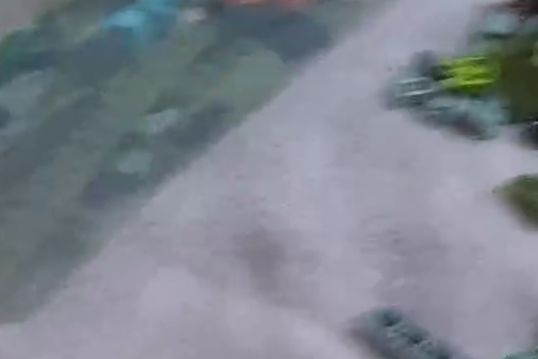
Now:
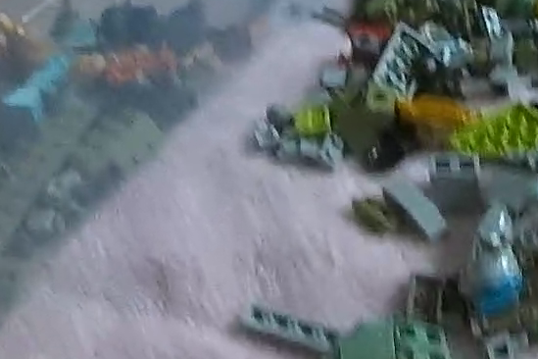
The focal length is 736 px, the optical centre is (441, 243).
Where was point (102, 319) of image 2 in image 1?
[184, 293]
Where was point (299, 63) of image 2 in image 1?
[458, 5]
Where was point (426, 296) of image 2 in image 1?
out of view
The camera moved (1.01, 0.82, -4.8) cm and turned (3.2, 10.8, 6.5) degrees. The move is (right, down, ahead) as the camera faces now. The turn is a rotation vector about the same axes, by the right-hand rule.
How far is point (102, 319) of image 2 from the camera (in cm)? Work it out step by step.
In image 1: (184, 293)
Lens distortion: too large to triangulate
Depth by eye ≈ 21.3 cm
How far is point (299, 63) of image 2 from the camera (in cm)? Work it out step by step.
In image 1: (458, 5)
Lens distortion: too large to triangulate
Depth by eye ≈ 29.6 cm
